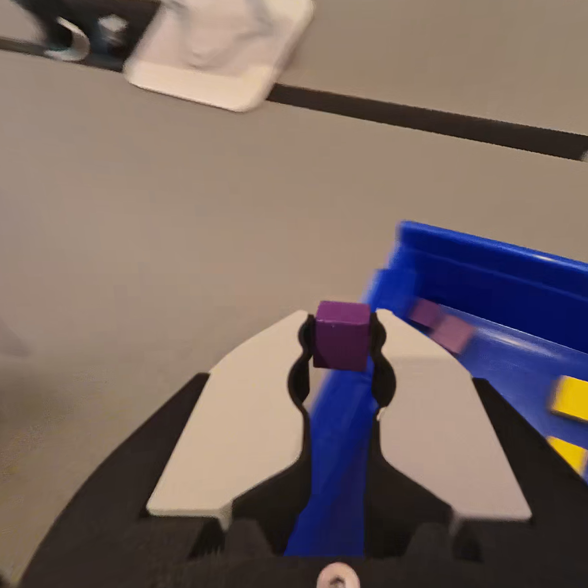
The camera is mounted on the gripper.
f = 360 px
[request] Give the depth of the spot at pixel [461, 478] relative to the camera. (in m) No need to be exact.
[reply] Around 0.06 m.
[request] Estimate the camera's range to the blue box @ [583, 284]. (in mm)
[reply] Around 178 mm.
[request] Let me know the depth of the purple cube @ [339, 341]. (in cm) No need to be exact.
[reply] Around 13 cm.
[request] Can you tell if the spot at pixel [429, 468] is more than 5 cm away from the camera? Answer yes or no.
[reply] Yes.
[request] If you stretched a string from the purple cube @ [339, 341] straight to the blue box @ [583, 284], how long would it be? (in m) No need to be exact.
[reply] Around 0.15 m.
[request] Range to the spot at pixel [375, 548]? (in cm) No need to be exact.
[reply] Around 24 cm.
